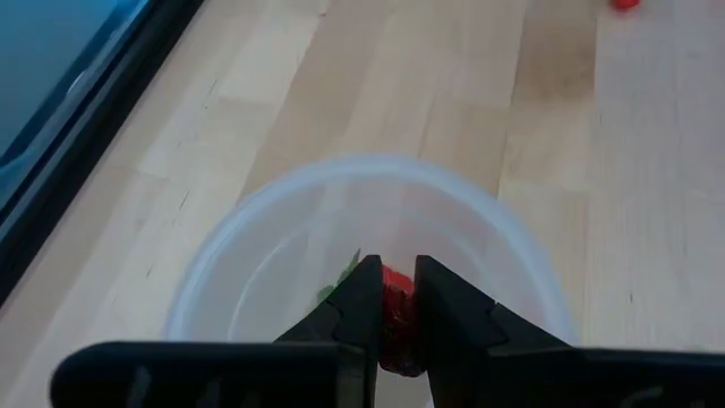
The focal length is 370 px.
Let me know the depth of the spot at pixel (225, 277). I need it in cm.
~11.8 cm
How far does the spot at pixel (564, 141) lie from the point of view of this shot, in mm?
~214 mm
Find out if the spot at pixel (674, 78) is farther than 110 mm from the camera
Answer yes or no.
yes
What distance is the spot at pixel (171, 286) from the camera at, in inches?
~7.6 in
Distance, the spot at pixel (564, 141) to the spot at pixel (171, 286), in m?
~0.235 m
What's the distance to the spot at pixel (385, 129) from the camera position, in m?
~0.226 m
